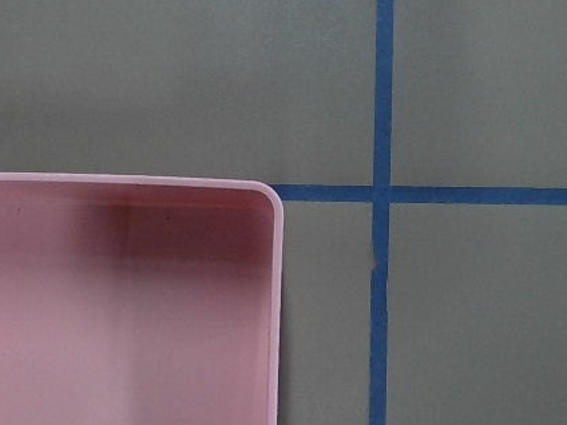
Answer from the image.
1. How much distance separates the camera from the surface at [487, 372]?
Approximately 38.1 cm
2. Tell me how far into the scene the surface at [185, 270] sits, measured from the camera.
Approximately 38.8 cm
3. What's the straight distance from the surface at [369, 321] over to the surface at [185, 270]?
Approximately 11.8 cm
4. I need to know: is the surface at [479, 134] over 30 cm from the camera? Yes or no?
Yes
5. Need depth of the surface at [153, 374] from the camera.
Approximately 38.8 cm
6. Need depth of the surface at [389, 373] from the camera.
Approximately 38.4 cm
